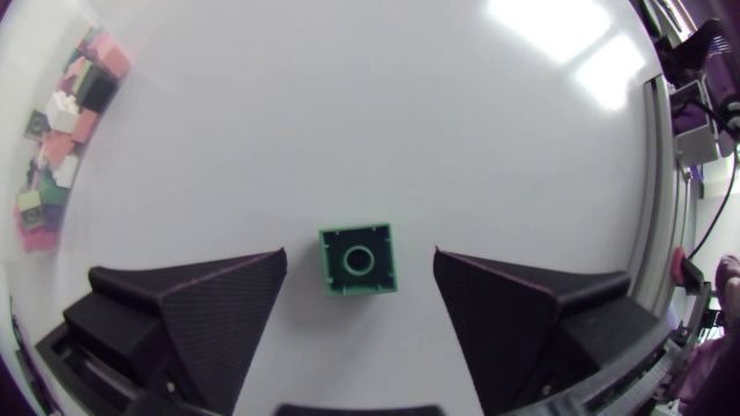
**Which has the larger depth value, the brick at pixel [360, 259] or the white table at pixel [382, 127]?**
The white table is further.

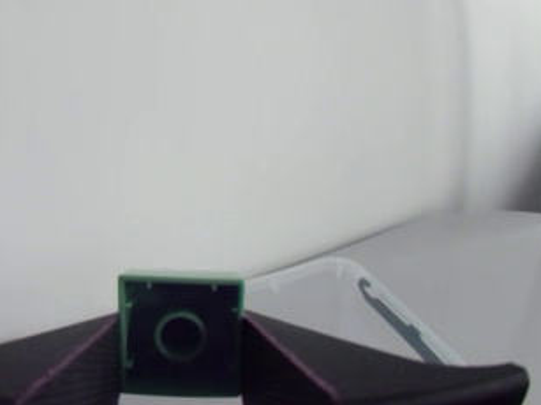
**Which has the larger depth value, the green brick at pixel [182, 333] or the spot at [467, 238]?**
The spot at [467, 238] is further.

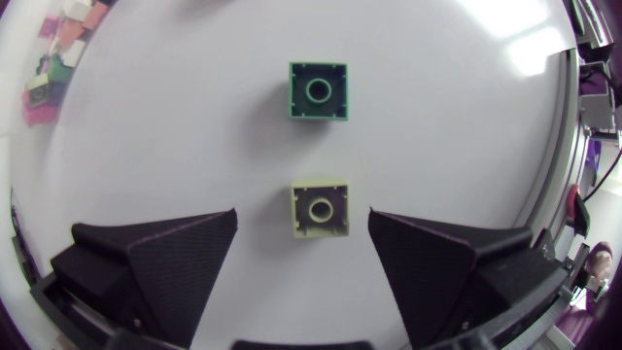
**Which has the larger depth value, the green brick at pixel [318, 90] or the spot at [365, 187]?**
The spot at [365, 187] is further.

